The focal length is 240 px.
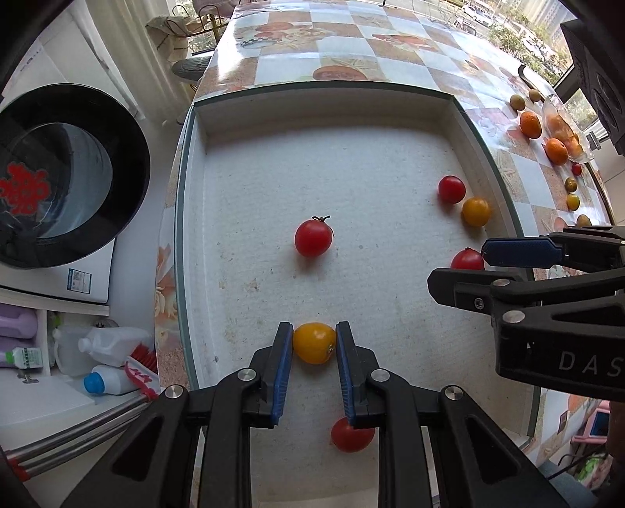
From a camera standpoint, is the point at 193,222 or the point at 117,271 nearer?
the point at 193,222

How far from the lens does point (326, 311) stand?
133 millimetres

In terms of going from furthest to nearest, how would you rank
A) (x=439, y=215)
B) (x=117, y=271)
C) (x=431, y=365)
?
(x=117, y=271)
(x=439, y=215)
(x=431, y=365)

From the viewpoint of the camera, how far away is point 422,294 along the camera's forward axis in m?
0.137

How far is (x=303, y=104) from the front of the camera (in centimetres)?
14.9

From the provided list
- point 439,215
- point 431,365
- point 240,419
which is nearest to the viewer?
point 240,419

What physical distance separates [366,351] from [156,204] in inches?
36.74

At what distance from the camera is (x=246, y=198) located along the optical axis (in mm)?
146

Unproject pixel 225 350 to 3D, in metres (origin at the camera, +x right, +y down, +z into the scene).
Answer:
(-0.052, 0.048, 0.127)

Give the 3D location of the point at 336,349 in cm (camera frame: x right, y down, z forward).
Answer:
(1.1, 4.0, 11.2)

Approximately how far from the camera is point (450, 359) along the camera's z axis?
0.425 ft

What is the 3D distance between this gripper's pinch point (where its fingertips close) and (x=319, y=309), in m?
0.012

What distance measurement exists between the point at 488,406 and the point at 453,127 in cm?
22.6

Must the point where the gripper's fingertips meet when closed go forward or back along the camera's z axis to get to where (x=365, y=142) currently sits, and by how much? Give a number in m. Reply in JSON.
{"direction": "forward", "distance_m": 0.029}

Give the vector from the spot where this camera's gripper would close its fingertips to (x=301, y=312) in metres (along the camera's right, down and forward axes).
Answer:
(-0.007, -0.010, 0.002)

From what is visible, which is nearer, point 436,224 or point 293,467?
point 293,467

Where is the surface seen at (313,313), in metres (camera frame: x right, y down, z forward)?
(-0.001, 0.026, 0.133)

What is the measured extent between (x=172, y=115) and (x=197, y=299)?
1090 millimetres

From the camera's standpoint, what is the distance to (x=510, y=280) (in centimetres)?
6.9

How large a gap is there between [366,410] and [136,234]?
0.948 metres

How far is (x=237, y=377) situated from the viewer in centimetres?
7.3

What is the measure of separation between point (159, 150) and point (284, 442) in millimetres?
1115

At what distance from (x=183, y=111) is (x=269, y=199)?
40.56 inches

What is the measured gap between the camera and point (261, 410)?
63 mm

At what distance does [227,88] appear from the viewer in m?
0.173

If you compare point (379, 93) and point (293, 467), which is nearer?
point (293, 467)

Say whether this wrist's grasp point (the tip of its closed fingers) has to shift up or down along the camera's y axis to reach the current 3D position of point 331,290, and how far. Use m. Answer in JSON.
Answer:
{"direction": "up", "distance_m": 0.022}
